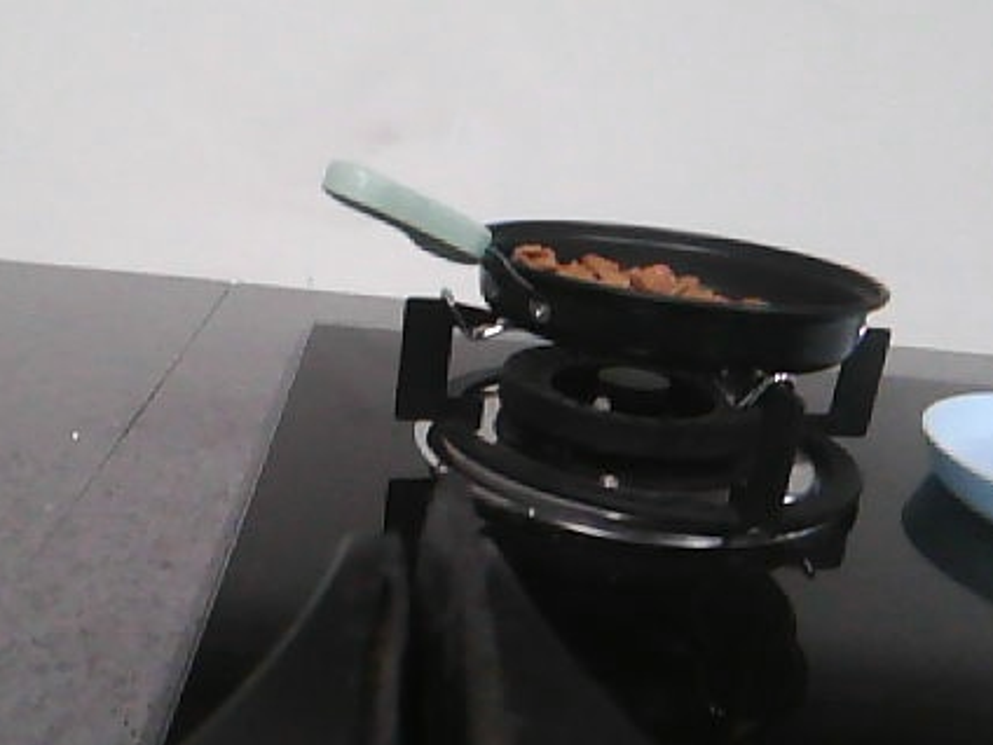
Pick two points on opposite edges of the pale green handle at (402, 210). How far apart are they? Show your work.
True size ≈ 6.2 cm
Opposite edges: (326, 172), (485, 251)
Size in pixels = sqrt((485 - 326)^2 + (251 - 172)^2) = 178 px
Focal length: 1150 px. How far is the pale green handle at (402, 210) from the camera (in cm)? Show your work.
Distance = focal length * true size / size in pixels = 1150 * 6.2 / 178 = 40.1 cm
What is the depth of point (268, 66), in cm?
70.5
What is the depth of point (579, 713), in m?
0.08
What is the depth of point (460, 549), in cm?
11.7
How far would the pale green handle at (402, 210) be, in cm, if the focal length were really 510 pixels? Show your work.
Distance = focal length * true size / size in pixels = 510 * 6.2 / 178 = 17.8 cm
